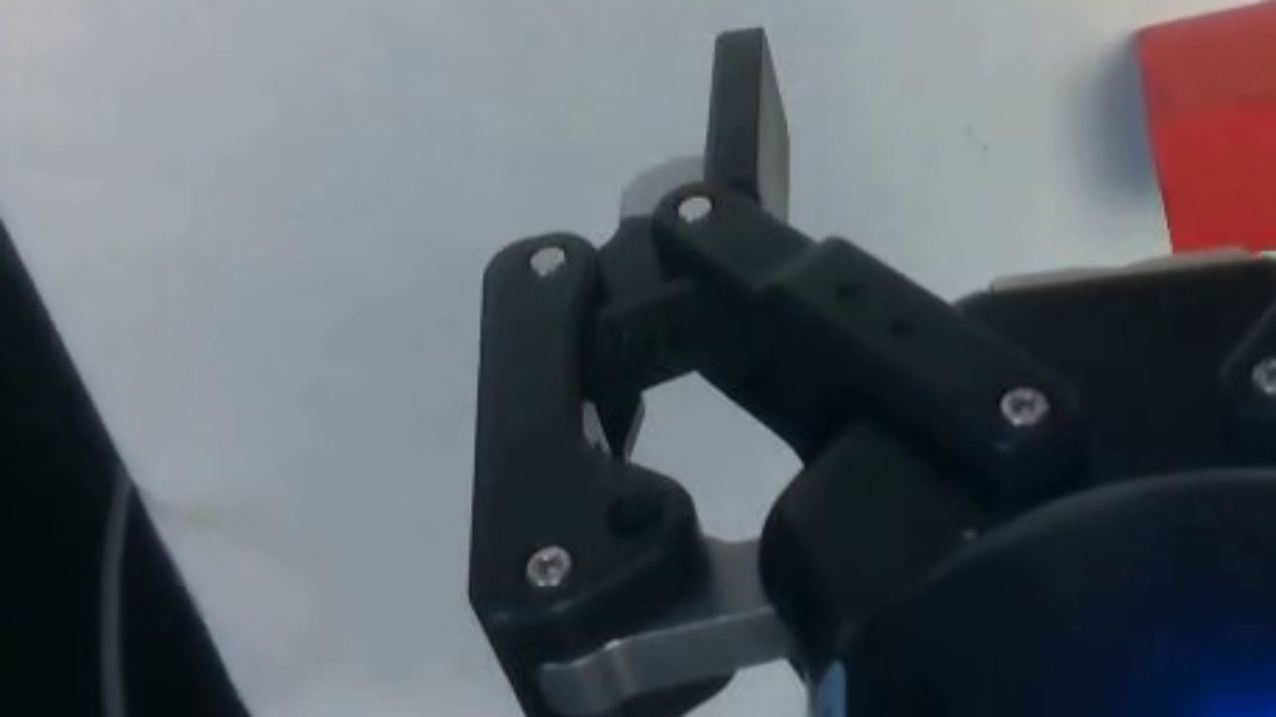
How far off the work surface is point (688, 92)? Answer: 0 inches
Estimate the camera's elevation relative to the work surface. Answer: 17 inches
